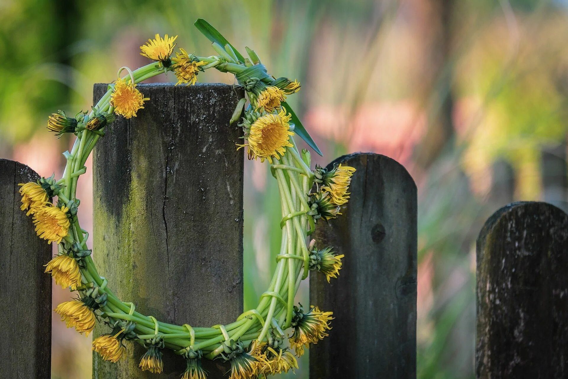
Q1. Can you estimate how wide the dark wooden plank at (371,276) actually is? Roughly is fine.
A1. Roughly 9 cm.

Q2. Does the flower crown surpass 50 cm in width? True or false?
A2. False.

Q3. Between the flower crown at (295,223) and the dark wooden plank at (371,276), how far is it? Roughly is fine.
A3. Just about 13 cm.

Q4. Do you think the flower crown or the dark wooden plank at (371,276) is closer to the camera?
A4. The flower crown, I think.

